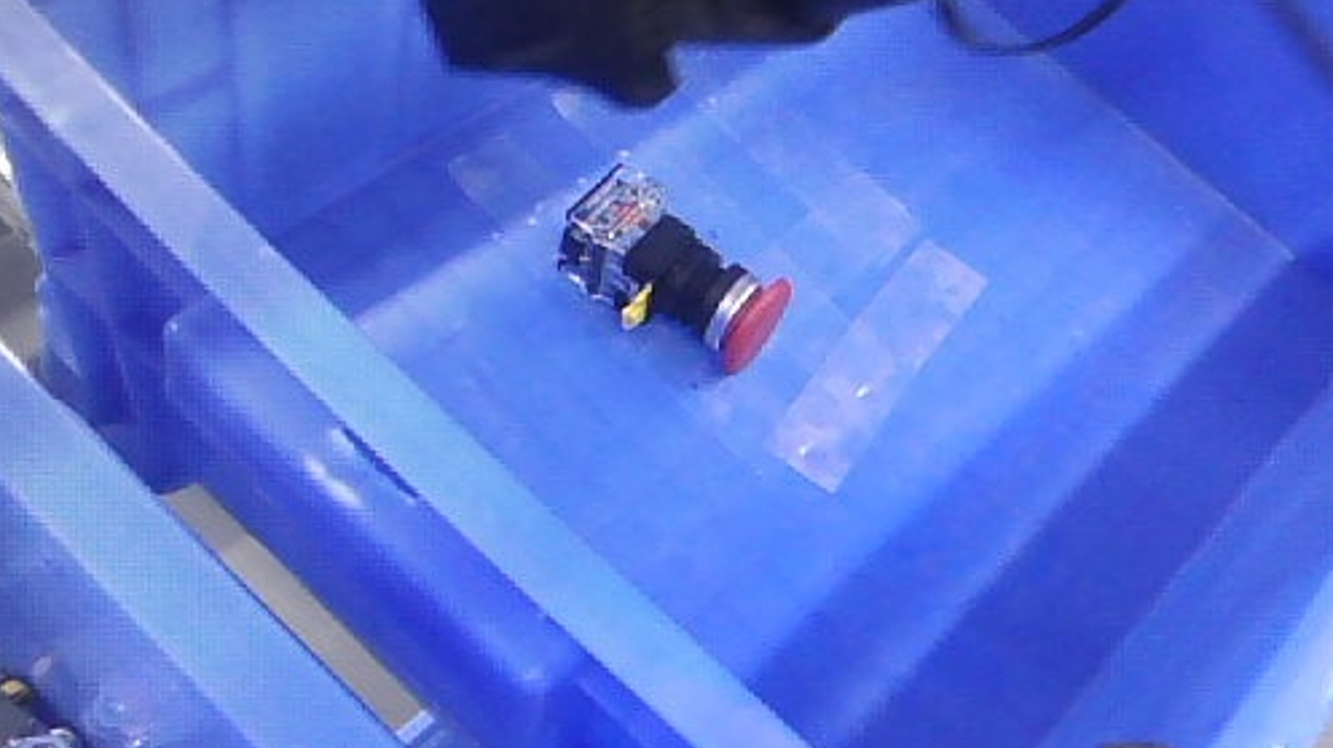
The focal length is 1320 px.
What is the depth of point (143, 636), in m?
0.219
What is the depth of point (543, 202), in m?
0.506
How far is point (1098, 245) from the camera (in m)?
0.565
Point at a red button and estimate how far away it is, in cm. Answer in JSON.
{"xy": [752, 331], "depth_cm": 47.0}
